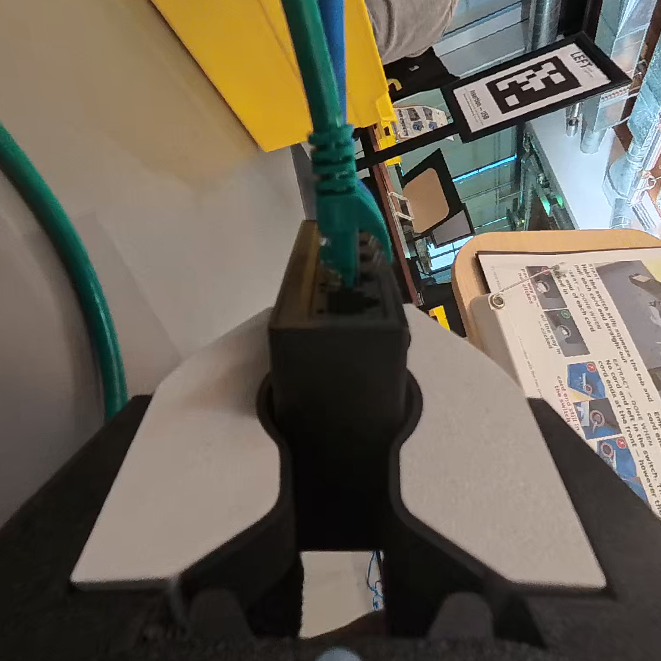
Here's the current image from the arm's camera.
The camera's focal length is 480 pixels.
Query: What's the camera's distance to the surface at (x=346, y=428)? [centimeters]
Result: 8.6 cm
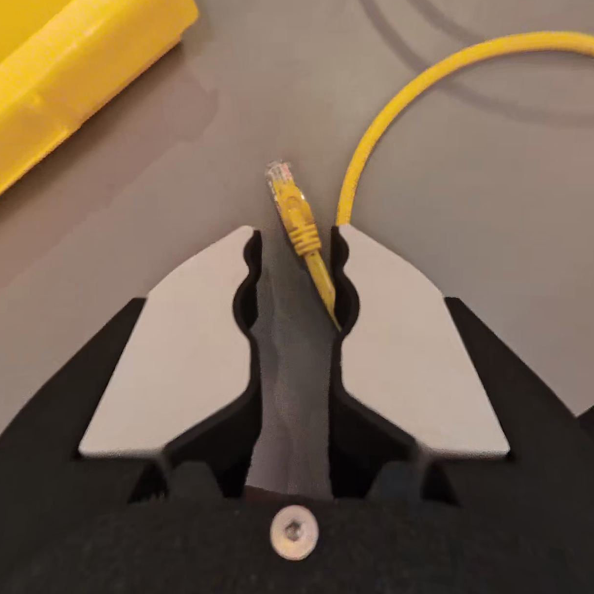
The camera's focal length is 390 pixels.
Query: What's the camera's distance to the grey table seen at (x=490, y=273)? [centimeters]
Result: 15.5 cm
